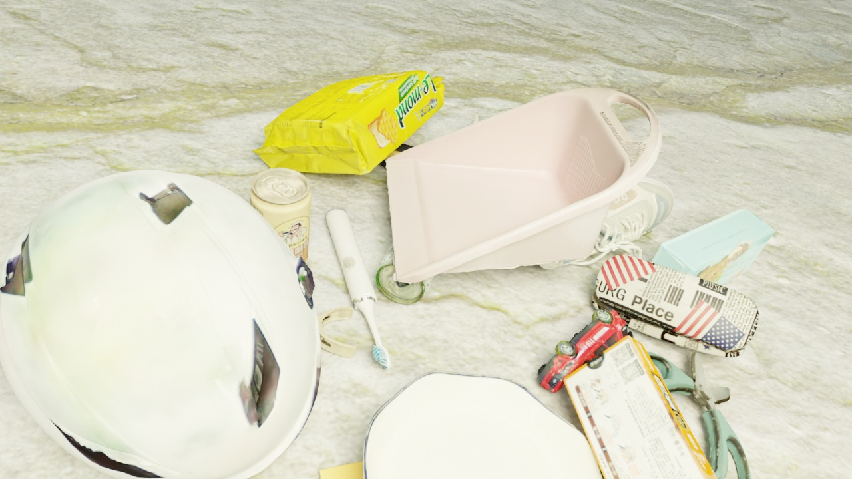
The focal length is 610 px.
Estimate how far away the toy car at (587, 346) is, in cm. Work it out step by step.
Endpoints: (538, 382), (620, 315)
Physical span: about 10.5 cm
Apparent span = sqrt((620 - 538)^2 + (382 - 315)^2) = 106 px
Depth = focal length * physical span / apparent span = 610 * 10.5 / 106 = 60.4 cm
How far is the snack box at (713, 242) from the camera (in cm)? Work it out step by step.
Endpoints: (657, 264), (760, 218)
Physical span: about 13.6 cm
Apparent span = sqrt((760 - 657)^2 + (264 - 218)^2) = 113 px
Depth = focal length * physical span / apparent span = 610 * 13.6 / 113 = 73.4 cm
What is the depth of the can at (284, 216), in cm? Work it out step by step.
Endpoints: (296, 171), (296, 256)
Physical span: about 8.7 cm
Apparent span = 256 - 171 = 85 px
Depth = focal length * physical span / apparent span = 610 * 8.7 / 85 = 62.4 cm
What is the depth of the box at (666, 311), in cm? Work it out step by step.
Endpoints: (596, 281), (754, 333)
Physical span: about 17.6 cm
Apparent span = sqrt((754 - 596)^2 + (333 - 281)^2) = 166 px
Depth = focal length * physical span / apparent span = 610 * 17.6 / 166 = 64.7 cm
